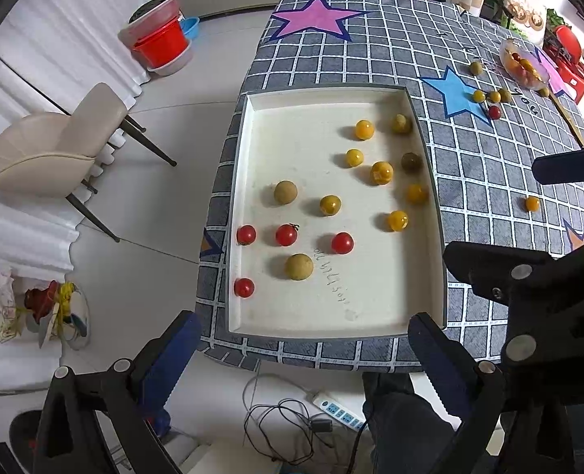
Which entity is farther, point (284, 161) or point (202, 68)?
point (202, 68)

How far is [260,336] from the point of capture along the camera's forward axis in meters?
0.219

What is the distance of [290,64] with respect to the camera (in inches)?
13.10

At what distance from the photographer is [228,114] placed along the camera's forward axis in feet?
3.391

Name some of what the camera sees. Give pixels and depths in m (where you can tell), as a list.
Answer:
- white tray (381,321): 0.229 m
- beige chair (58,147)

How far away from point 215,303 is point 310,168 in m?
0.187

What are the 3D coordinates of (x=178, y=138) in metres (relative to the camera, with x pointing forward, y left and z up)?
(1.053, 0.550, 0.476)

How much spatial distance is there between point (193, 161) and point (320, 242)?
3.085 feet

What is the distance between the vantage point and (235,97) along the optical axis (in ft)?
3.462

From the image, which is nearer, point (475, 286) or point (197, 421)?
point (475, 286)

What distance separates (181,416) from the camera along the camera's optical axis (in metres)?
0.762

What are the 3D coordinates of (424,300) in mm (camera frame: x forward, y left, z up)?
(226, -137, -65)

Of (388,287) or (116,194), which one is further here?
(116,194)

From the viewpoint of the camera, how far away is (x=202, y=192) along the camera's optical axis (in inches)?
37.67

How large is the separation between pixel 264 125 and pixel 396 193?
18.8 cm

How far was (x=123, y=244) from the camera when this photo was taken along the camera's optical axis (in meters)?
0.980

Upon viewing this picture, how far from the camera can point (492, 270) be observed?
0.210ft

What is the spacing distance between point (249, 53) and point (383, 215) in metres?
1.407
